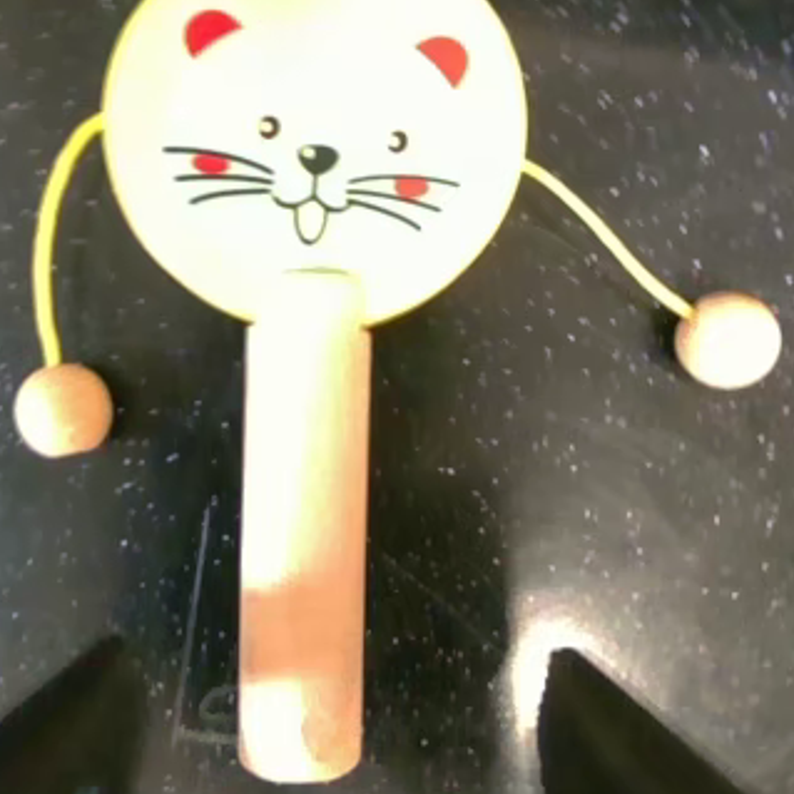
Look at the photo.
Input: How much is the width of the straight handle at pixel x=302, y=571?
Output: The span of the straight handle at pixel x=302, y=571 from edge to edge is 1.3 centimetres.
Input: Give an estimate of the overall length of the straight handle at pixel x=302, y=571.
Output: Measured end to end, the straight handle at pixel x=302, y=571 is approximately 5.5 centimetres.
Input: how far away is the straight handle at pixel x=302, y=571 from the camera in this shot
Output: Looking through the camera, the straight handle at pixel x=302, y=571 is about 8.5 centimetres away.
